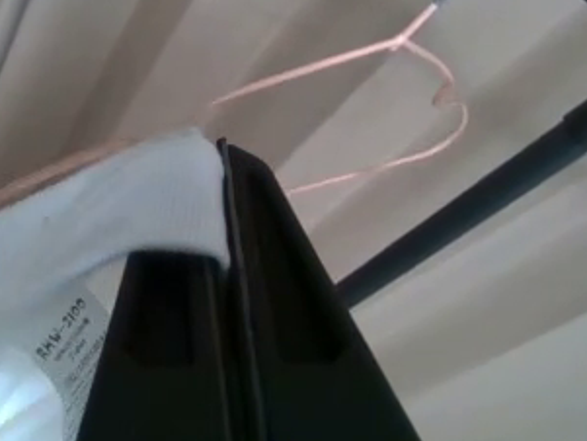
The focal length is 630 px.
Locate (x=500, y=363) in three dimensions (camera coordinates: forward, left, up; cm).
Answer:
(95.4, -27.5, -19.5)

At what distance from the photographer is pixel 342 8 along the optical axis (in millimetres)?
721

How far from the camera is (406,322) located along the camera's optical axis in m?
0.97

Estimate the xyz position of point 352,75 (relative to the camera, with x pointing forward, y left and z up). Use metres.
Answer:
(0.760, -0.064, 0.170)

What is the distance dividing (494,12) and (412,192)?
0.24 m

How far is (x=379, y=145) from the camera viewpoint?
2.661ft

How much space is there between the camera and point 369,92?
2.512 ft

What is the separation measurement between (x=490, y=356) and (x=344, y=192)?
1.011 feet

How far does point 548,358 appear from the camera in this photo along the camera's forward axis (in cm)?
91.6

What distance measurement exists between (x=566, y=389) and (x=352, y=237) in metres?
0.34

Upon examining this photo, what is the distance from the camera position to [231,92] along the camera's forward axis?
838 mm

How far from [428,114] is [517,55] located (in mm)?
112

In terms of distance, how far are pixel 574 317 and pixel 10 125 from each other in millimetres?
841

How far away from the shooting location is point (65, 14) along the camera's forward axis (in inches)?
31.83

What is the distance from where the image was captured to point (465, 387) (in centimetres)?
100.7

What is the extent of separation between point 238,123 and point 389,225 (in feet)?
0.79

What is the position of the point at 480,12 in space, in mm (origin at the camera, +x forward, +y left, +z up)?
(679, -184, 211)

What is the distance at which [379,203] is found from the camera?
0.87 metres
